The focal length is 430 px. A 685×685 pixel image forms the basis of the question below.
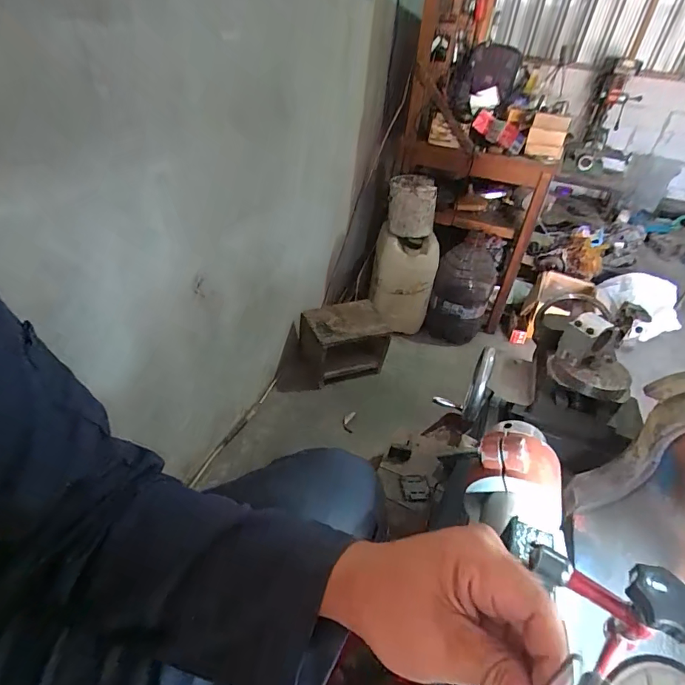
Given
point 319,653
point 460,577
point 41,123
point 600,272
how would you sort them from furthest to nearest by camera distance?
1. point 600,272
2. point 41,123
3. point 319,653
4. point 460,577

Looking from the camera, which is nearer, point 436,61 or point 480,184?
point 436,61

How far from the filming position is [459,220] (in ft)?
5.923

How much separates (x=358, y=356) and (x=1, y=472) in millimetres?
1339

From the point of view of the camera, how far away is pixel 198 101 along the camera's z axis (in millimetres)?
698

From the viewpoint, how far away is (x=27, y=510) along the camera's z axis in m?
0.258

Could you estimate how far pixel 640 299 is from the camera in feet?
6.473

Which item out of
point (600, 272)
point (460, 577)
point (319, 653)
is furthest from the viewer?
point (600, 272)

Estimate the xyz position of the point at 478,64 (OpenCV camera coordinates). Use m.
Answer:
(0.517, -1.059, 1.627)

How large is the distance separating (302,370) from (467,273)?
73.7 cm

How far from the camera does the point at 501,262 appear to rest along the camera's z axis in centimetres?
187.4

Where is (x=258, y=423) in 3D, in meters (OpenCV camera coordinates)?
(-0.299, 0.289, 1.522)

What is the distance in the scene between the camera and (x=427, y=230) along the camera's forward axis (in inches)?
62.89

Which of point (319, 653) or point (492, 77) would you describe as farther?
point (492, 77)

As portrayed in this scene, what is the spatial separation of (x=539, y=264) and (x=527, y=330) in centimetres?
59.6

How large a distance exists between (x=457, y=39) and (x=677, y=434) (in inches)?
68.23

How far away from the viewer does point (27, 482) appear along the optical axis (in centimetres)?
26.0

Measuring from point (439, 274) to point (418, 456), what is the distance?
2.680ft

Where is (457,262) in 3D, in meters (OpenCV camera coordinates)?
(0.452, -0.315, 1.677)

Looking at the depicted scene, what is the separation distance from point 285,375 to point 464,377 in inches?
29.35

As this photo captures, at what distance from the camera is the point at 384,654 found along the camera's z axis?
0.230 metres

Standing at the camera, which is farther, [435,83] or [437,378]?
[437,378]

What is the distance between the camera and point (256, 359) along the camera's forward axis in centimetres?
111.4
